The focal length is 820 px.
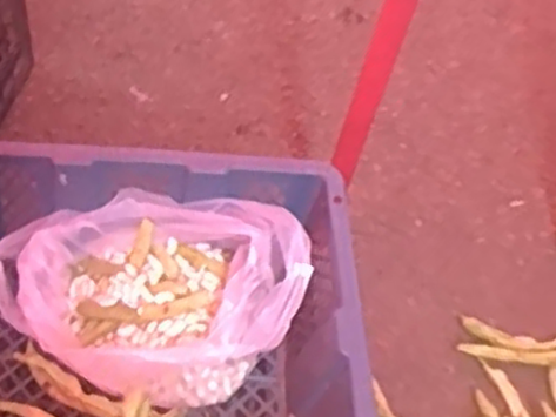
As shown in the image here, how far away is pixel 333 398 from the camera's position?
0.681 metres

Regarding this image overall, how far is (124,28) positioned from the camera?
4.575 feet

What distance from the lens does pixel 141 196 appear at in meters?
0.755

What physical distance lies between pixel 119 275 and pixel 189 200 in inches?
3.90

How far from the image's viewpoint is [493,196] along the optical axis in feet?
4.227

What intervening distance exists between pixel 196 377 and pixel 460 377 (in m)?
0.467

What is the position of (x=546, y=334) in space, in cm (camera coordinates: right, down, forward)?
(32.0, 15.0, 116.0)

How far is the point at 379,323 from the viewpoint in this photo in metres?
1.138

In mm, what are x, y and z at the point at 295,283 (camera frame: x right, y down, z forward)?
(10, 61, 723)

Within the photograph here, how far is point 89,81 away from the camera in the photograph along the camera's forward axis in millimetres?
1327

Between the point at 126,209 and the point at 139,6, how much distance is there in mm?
768

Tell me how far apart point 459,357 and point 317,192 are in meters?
0.467

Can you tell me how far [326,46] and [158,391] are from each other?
2.708ft

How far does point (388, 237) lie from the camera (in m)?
1.213

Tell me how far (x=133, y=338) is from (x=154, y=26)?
2.602ft

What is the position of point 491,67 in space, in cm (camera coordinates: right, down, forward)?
(33.3, -23.4, 142.3)

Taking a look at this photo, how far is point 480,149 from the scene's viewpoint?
1.336 m

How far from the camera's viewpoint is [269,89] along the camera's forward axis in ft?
4.431
